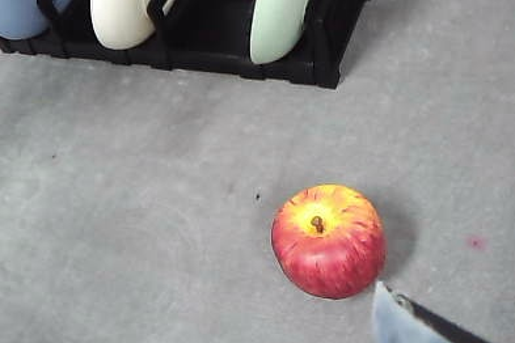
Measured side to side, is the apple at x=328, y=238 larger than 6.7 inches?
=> no
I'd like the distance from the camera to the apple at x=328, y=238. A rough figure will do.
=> about 14 inches
